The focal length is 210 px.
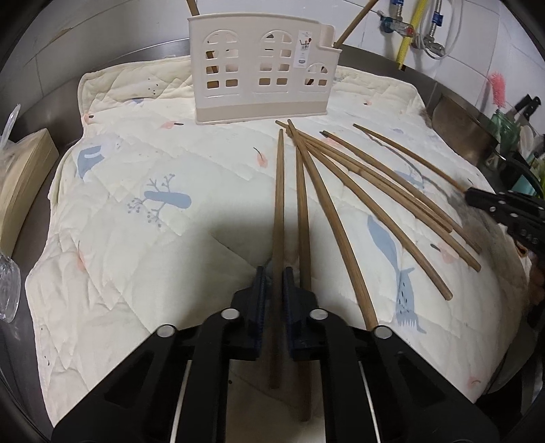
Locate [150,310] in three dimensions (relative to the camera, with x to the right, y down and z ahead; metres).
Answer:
(-0.075, 0.055, 0.102)

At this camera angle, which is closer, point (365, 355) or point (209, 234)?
point (365, 355)

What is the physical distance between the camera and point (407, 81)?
36.9cm

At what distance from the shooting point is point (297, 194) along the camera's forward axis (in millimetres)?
170

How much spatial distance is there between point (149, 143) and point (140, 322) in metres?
0.195

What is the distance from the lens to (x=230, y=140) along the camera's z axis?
0.213m

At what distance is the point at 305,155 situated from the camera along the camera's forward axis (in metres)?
0.198

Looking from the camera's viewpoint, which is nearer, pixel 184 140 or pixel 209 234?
pixel 209 234

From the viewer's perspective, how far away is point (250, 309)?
8.2cm

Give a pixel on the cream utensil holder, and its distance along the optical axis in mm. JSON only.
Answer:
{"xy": [262, 68], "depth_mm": 195}

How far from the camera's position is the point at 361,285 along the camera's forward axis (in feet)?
0.401

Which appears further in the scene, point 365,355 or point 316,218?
point 316,218

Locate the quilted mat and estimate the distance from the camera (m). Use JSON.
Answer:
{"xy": [136, 204], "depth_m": 0.149}

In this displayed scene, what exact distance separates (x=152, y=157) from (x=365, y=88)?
418 mm

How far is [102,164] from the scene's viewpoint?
0.570ft

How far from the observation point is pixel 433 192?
0.644 ft

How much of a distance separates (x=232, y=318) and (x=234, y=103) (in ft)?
0.776

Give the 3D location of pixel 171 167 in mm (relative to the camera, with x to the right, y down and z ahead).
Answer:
(-98, -51, 180)

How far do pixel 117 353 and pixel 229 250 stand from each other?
0.342 ft
